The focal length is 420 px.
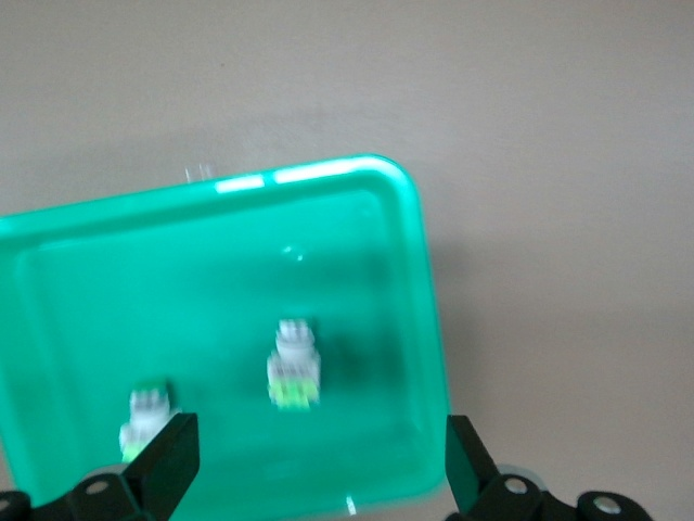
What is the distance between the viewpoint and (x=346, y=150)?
0.31 m

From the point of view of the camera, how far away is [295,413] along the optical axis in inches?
13.46

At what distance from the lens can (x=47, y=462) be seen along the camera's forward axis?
0.32 metres

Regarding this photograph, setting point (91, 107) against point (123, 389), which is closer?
point (91, 107)

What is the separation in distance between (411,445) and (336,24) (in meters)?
0.33

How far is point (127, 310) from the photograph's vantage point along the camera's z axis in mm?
326

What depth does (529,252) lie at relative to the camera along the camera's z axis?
0.33m

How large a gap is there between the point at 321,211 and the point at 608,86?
23.2 centimetres

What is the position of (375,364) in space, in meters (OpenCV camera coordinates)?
(0.020, 0.079, 0.337)

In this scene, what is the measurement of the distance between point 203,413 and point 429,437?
182 mm

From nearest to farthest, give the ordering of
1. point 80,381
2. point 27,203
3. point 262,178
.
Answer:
point 262,178 < point 27,203 < point 80,381

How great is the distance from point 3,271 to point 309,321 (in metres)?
0.23

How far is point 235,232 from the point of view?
31.9 cm

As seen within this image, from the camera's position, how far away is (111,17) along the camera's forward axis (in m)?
0.29

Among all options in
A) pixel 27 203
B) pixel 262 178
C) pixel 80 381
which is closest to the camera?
pixel 262 178

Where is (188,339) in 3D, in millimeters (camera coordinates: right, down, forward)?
(-128, 58, 331)

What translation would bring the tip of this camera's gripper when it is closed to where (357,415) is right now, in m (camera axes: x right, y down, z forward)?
(0.016, 0.060, 0.179)

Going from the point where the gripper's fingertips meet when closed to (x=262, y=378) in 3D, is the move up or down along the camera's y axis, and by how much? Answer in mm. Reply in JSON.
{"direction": "down", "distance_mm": 28}

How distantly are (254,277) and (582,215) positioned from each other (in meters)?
0.26

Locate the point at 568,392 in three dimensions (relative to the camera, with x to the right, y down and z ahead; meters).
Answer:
(0.180, 0.105, 0.344)

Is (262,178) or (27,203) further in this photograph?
(27,203)

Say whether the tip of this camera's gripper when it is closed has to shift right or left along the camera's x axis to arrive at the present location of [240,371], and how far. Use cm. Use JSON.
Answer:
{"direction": "left", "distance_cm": 7.8}

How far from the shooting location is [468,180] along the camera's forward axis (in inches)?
12.46

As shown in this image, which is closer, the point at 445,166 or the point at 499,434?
the point at 445,166

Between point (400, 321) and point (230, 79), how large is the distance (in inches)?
8.68

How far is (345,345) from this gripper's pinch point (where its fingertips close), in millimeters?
170

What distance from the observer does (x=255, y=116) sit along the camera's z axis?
307 mm
